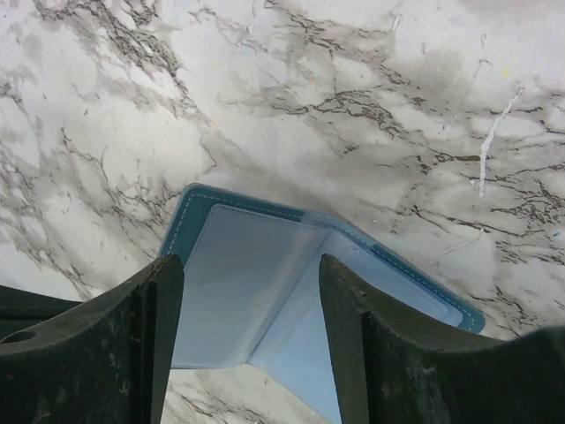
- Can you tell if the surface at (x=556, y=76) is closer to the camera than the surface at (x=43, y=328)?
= no
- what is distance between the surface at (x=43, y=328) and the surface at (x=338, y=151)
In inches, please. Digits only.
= 5.7
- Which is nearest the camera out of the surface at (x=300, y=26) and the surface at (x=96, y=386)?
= surface at (x=96, y=386)
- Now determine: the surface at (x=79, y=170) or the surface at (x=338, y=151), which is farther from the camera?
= surface at (x=79, y=170)
